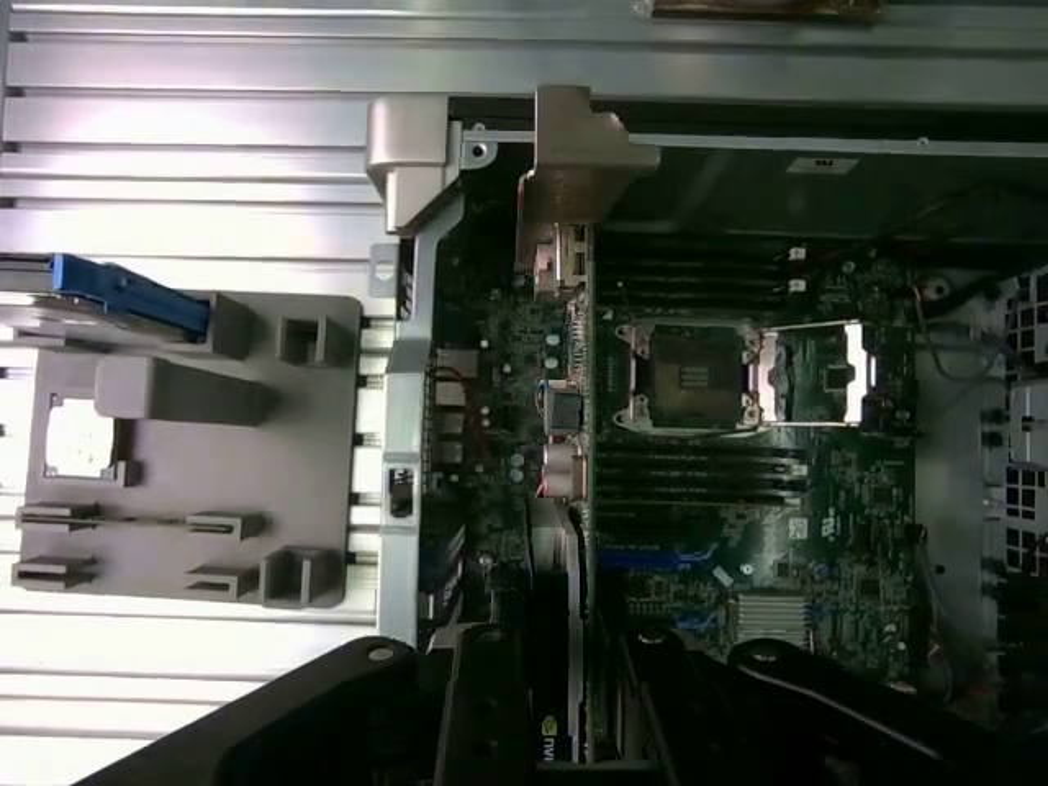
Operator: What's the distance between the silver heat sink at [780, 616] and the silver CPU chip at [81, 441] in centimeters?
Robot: 46.3 centimetres
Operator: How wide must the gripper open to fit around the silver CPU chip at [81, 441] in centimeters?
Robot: 4.7 centimetres
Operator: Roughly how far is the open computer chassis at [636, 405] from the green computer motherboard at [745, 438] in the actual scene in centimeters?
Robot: 7.3 centimetres
